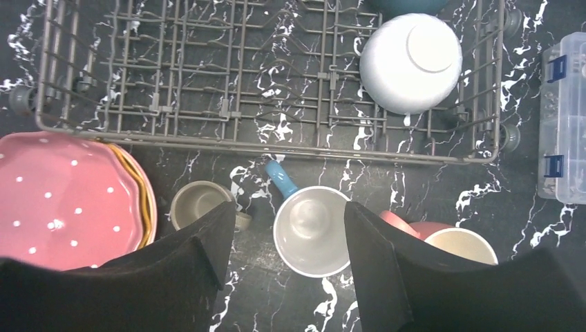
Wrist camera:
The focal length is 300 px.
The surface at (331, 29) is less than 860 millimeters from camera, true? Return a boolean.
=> true
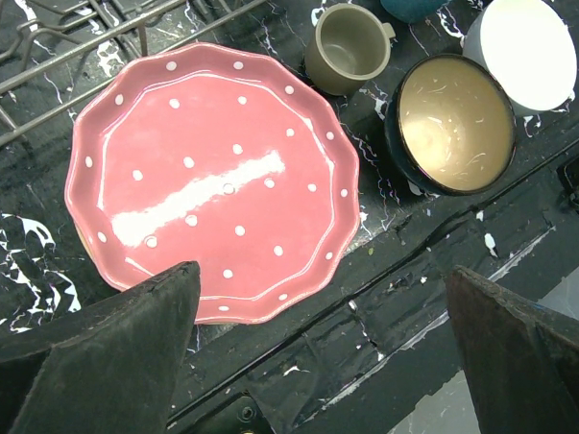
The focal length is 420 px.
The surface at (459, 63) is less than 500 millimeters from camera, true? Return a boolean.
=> true
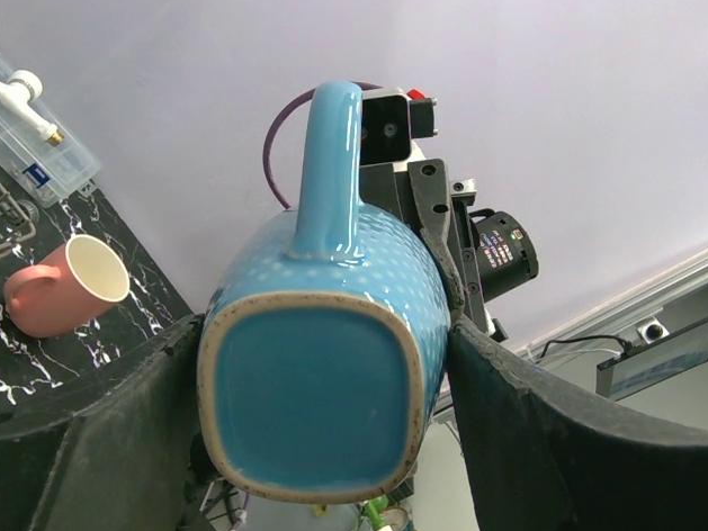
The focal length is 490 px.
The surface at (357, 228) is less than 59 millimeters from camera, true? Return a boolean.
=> false
